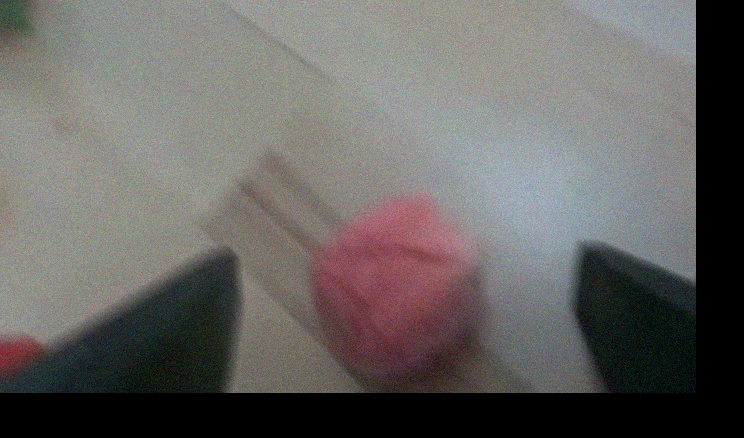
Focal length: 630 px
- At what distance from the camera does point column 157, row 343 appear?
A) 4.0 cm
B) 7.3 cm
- B
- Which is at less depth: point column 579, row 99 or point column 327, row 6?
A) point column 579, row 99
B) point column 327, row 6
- A
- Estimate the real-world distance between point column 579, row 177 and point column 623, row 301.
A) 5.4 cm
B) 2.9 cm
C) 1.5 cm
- B
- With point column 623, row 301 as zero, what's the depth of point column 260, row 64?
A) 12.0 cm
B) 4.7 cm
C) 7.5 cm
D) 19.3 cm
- B
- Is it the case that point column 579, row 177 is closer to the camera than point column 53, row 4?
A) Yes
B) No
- A
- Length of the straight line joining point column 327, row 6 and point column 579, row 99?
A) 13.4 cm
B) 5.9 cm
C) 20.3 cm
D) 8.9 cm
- B
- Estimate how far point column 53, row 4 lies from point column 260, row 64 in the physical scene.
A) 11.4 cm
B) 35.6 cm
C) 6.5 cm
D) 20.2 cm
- C
